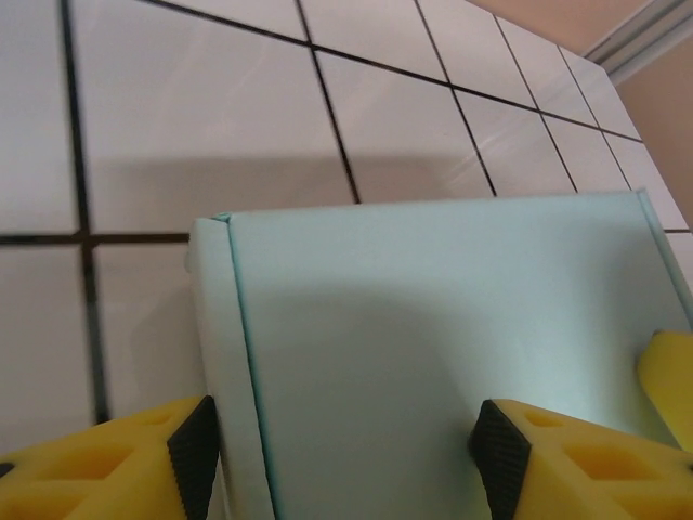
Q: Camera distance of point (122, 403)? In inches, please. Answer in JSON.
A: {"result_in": 4.2}
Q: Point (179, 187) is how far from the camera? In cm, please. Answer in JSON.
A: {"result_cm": 13.8}
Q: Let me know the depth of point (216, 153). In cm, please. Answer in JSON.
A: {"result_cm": 15.1}
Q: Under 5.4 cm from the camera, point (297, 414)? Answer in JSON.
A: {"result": false}
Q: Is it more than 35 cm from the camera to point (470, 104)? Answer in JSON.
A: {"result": false}
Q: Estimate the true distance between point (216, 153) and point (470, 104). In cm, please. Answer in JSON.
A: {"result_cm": 17.8}
